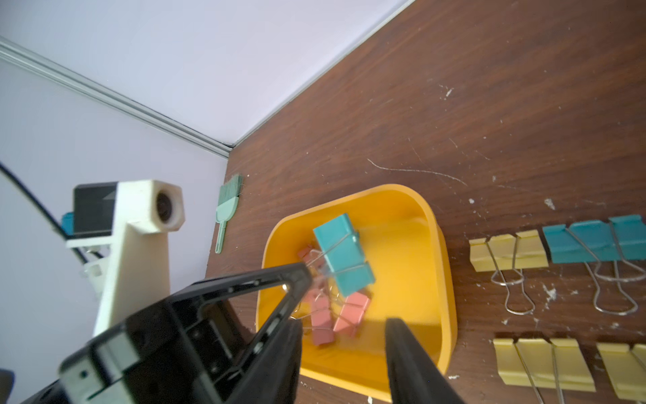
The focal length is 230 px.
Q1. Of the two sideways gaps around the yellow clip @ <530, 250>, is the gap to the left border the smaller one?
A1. no

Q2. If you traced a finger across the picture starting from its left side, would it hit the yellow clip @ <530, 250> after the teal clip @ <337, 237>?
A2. yes

